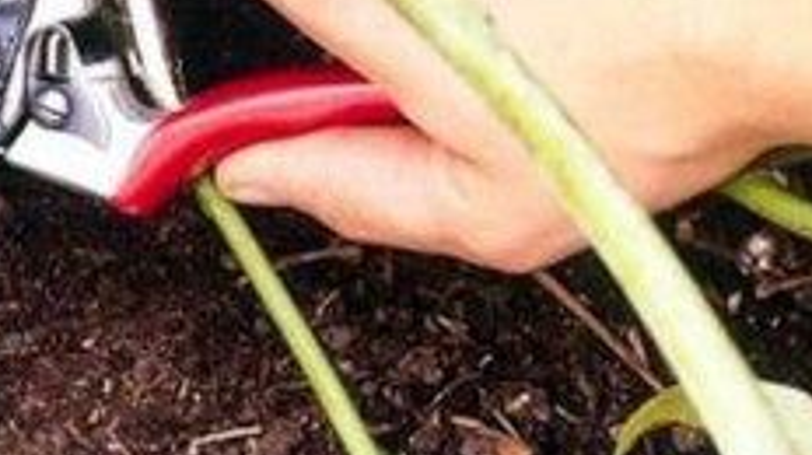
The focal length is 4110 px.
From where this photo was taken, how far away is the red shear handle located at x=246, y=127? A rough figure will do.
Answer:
about 34 inches
